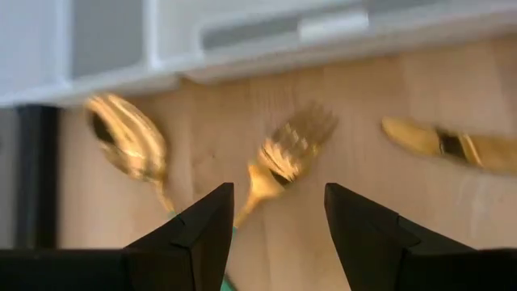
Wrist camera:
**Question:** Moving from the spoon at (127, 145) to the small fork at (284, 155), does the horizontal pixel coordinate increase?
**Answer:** Yes.

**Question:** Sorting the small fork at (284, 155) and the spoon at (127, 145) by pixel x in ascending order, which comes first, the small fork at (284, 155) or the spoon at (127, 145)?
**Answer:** The spoon.

